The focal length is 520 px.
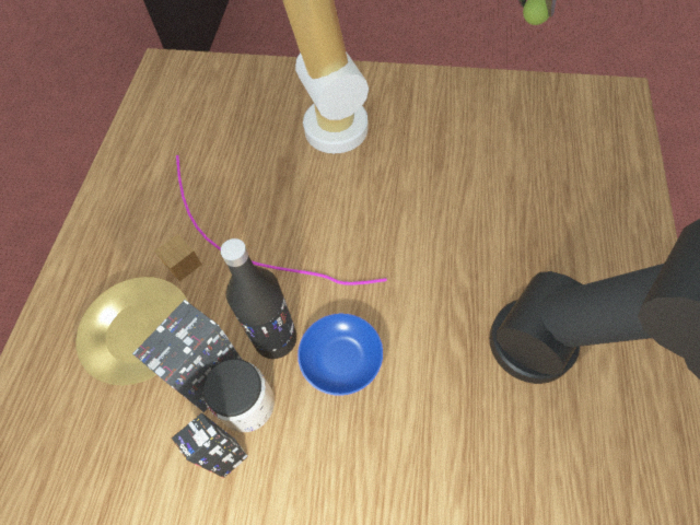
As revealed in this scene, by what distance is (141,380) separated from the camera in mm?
852

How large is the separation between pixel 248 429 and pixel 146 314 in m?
0.29

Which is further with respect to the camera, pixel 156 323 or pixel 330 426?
pixel 156 323

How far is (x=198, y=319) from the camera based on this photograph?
730 millimetres

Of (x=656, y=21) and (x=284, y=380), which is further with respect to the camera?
(x=656, y=21)

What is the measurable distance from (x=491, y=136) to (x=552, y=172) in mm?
147

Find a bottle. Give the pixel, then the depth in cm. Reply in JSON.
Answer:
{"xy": [258, 303], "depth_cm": 70.8}

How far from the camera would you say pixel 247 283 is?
68.4cm

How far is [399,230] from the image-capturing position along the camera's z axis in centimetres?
99.3

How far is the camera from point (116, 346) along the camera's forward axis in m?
0.90

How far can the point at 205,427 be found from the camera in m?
0.65

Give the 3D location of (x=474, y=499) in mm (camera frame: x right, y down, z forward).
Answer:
(181, 346, 763)

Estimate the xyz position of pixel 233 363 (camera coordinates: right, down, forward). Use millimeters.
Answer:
(-171, 149, 767)

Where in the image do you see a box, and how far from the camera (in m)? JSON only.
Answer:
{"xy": [186, 351], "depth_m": 0.708}

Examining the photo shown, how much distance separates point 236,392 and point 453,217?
518mm

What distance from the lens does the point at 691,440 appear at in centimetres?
78.9

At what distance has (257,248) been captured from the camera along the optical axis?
0.99m

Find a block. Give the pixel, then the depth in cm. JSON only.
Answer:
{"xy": [178, 257], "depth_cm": 92.6}

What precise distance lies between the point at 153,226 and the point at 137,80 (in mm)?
427

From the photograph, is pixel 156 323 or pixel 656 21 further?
pixel 656 21

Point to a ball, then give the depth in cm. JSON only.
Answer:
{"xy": [535, 12], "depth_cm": 106.9}
